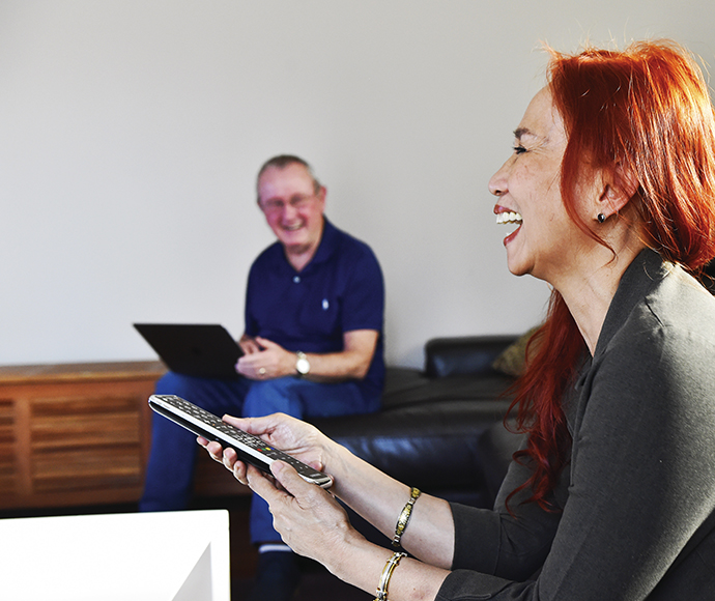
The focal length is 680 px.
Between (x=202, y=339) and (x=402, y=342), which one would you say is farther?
(x=402, y=342)

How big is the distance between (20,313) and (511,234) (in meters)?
2.72

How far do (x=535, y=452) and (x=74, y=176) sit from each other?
8.62 ft

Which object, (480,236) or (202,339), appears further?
(480,236)

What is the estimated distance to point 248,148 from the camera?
3.13m

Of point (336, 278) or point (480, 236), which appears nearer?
point (336, 278)

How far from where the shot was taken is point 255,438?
106 centimetres

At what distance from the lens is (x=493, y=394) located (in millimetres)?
2553

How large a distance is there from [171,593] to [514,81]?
2.94m

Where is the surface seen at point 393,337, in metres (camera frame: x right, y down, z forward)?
(0.18, 0.18, 3.35)

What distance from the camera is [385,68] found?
320cm

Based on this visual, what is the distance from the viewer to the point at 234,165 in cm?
312

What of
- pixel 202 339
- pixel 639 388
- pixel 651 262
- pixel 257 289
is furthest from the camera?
pixel 257 289

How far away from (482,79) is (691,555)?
9.39ft

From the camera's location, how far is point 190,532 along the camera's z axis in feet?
3.40

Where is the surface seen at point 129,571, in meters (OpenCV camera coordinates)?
(-0.33, 0.39, 0.97)

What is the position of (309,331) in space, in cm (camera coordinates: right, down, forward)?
(-18, 11, 250)

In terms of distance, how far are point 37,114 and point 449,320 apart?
2128 millimetres

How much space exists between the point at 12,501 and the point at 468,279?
2.21 m

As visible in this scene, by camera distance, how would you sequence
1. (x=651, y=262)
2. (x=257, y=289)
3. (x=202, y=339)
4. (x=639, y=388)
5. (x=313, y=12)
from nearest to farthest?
(x=639, y=388), (x=651, y=262), (x=202, y=339), (x=257, y=289), (x=313, y=12)

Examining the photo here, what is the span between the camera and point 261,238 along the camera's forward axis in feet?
10.4

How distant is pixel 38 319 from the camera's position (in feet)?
10.1

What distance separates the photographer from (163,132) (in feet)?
10.1
